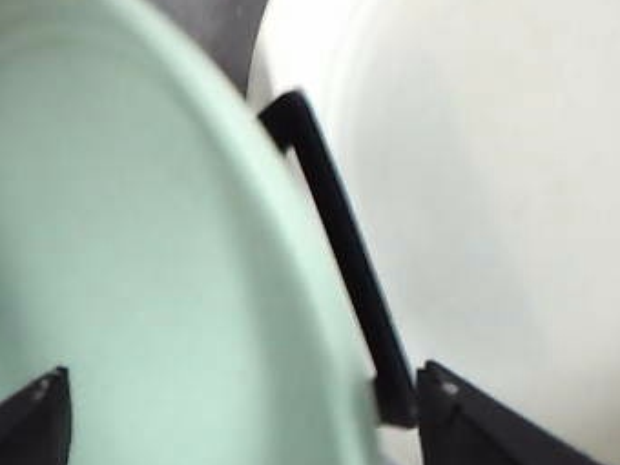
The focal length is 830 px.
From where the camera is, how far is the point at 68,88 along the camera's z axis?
6.99 inches

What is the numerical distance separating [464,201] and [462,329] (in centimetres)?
4.3

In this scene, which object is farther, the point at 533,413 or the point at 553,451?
the point at 533,413

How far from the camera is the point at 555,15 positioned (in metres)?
0.234

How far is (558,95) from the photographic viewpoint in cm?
24.1

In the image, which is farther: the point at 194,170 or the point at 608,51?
the point at 608,51

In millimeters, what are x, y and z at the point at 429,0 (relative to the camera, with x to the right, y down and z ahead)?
(36, -71, 256)

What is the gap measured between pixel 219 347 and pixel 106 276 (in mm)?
39

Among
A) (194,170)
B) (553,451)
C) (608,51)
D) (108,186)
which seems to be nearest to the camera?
(553,451)

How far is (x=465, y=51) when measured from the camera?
0.256 metres

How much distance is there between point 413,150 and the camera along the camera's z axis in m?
0.277

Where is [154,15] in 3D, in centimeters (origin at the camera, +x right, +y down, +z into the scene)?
(-2.7, -3.7, 14.1)

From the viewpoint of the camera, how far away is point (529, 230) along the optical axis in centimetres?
25.8

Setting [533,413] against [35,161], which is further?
[533,413]

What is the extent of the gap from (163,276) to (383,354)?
88 mm

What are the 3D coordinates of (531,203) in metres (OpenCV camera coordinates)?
(0.066, -0.009, 0.255)

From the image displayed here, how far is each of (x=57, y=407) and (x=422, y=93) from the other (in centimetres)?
18.1

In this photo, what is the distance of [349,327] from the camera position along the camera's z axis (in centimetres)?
13.3

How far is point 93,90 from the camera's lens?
173mm

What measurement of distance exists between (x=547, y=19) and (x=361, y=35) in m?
0.061

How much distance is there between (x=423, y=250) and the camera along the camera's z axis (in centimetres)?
28.3

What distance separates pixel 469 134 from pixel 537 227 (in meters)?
0.035

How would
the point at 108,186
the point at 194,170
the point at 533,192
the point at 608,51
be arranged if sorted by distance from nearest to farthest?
the point at 194,170 → the point at 108,186 → the point at 608,51 → the point at 533,192
